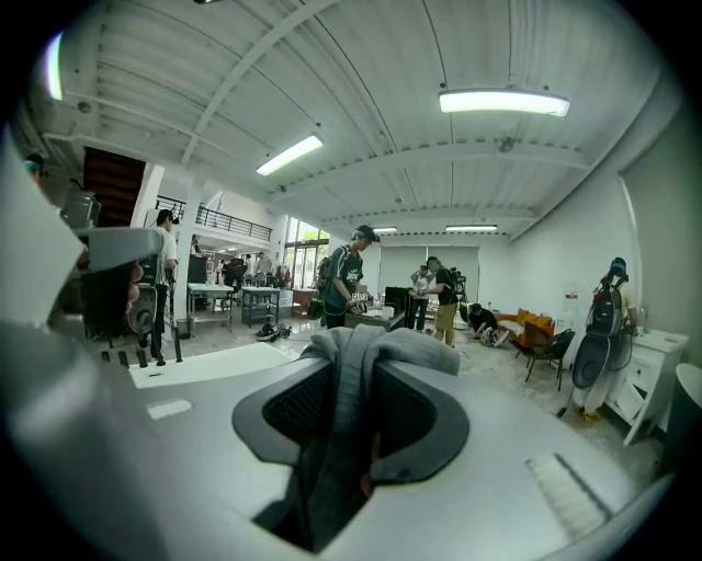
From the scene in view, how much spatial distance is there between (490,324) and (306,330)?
3.896 metres

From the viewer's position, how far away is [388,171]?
2318 mm

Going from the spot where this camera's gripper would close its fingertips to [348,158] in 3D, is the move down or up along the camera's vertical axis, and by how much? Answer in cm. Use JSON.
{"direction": "up", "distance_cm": 178.5}

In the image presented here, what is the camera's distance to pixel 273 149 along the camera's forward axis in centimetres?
187.5

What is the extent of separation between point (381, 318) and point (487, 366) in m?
1.937

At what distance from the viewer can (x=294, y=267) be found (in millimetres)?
5364

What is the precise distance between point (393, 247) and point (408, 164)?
10.885 ft

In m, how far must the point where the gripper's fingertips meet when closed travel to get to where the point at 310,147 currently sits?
2.136

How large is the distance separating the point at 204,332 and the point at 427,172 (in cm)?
439.0

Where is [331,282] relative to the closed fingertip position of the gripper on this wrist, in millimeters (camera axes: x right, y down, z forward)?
(-205, -10, 1474)

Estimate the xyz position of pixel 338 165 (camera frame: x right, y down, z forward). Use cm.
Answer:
(-24.0, -173.6, 228.4)

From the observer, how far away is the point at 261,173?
1.979 meters

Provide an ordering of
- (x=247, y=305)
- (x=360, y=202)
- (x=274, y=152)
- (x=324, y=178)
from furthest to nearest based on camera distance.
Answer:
(x=360, y=202) → (x=247, y=305) → (x=324, y=178) → (x=274, y=152)

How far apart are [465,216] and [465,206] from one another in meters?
0.214

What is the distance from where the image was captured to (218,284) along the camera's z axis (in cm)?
250.0

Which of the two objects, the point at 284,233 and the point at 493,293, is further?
the point at 284,233

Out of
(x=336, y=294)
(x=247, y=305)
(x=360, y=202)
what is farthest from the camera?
(x=360, y=202)

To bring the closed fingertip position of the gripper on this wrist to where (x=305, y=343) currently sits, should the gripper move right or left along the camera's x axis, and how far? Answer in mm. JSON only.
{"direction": "left", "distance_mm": 789}

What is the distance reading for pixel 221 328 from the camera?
2.445m

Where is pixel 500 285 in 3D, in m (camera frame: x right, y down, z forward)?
(4.150, 0.220, 3.788)

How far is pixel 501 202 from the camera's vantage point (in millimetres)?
2404

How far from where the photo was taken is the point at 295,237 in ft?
16.828

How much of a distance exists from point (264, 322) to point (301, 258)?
8.731ft

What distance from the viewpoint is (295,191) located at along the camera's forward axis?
2.803 metres

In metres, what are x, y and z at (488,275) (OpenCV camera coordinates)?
(3.830, -0.060, 3.960)

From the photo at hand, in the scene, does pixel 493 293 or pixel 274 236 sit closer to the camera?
pixel 493 293

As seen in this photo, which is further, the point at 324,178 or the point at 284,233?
the point at 284,233
